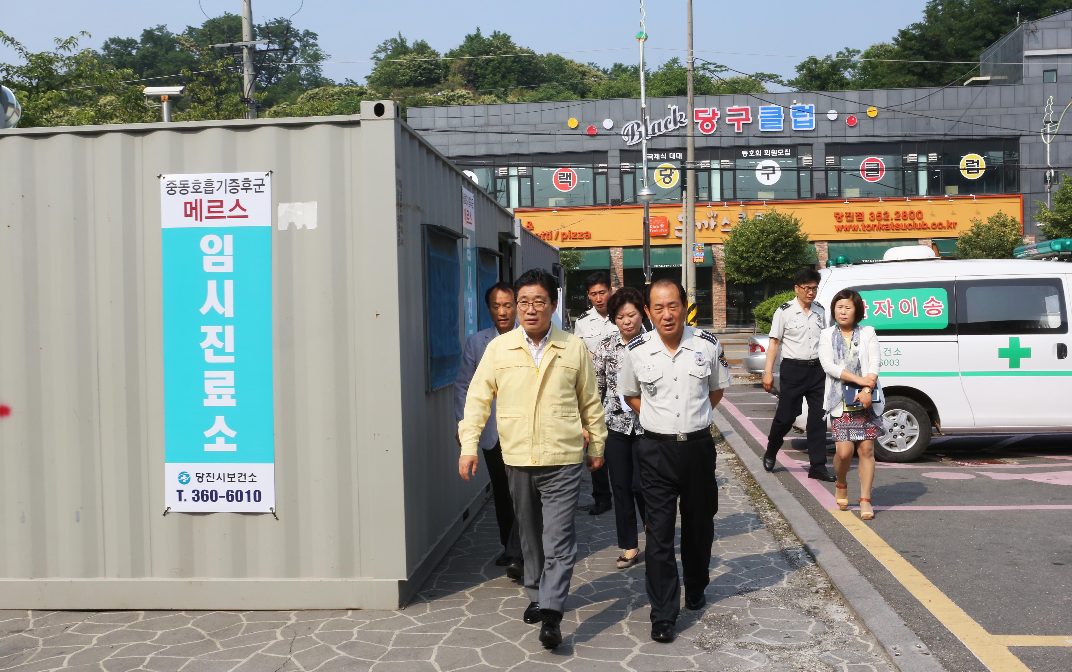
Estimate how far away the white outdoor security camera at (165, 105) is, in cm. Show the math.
Opposite edges: (143, 93), (184, 93)
Actual span ~ 30.9 cm
Span in pixels = 184 - 143 = 41 px
Focal length ~ 840 px
Depth = focal length * actual span / span in pixels = 840 * 30.9 / 41 = 633.1 cm
